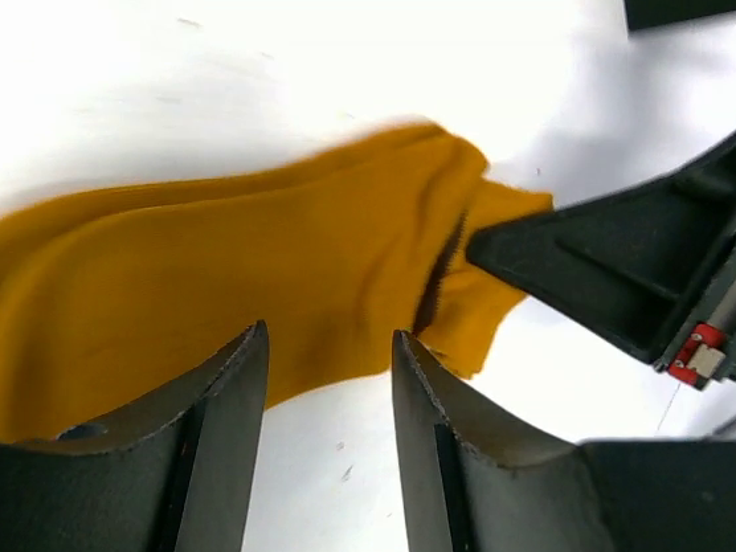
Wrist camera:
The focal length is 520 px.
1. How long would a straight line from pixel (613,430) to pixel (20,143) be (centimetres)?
37.8 centimeters
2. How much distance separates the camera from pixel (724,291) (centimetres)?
16.7 centimeters
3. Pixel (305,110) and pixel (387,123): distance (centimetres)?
3.7 centimeters
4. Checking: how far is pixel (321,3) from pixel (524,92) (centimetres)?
11.4 centimeters
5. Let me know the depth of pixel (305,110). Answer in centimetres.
18.1 centimeters
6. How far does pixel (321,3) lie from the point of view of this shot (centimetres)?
17.7 centimeters
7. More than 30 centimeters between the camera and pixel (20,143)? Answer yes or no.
no
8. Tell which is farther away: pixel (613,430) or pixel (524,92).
pixel (613,430)
